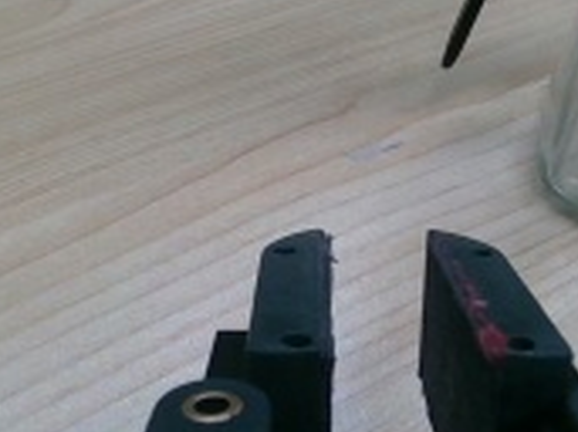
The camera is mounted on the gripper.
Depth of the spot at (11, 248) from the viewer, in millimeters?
170mm.
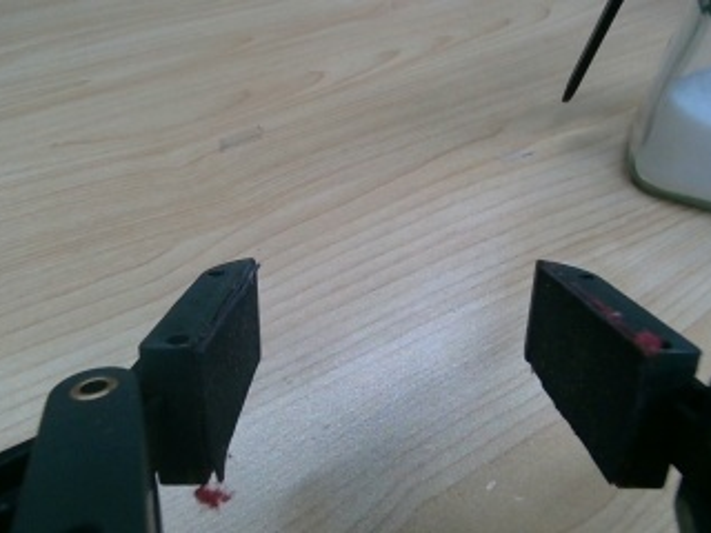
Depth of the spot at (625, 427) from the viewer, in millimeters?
70mm.
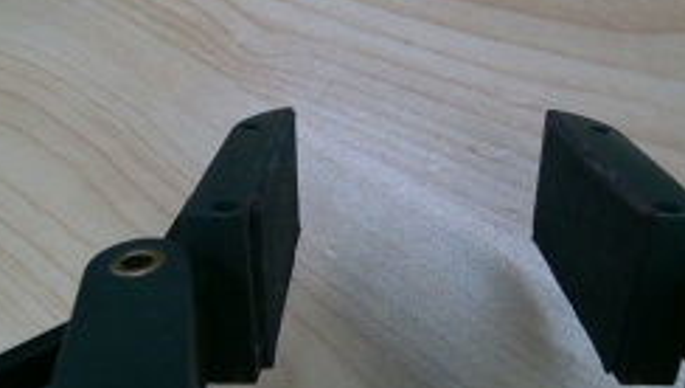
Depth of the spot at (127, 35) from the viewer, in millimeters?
159mm.
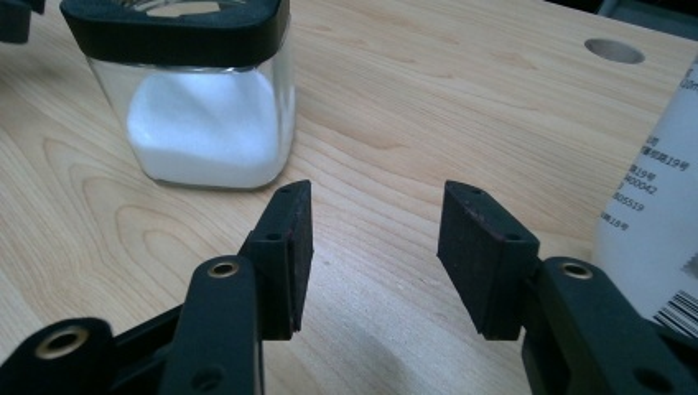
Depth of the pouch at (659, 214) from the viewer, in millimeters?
103mm.
